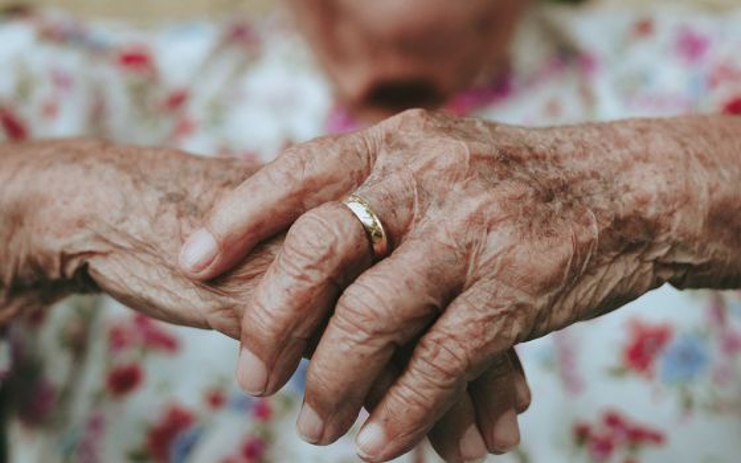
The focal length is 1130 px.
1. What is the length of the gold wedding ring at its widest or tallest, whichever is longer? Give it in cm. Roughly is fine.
Approximately 2 cm.
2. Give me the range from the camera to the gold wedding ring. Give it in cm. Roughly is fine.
Approximately 31 cm.
